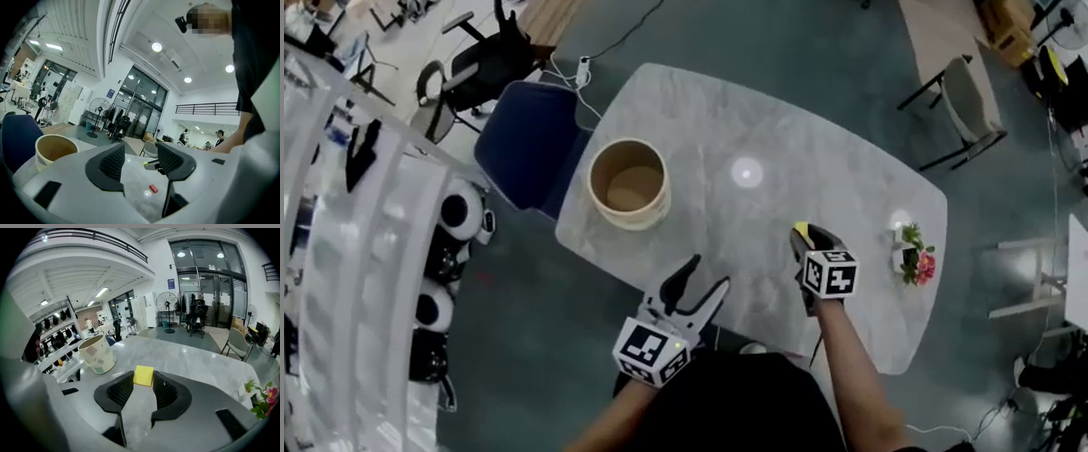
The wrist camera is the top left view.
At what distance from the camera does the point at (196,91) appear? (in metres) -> 4.520 metres
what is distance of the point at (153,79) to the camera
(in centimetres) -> 487.5 centimetres
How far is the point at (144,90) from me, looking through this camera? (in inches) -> 182.2 inches
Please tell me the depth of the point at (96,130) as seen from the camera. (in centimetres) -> 262.3 centimetres
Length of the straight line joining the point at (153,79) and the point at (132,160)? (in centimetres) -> 532.7 centimetres
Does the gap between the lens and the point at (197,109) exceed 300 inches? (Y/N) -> N
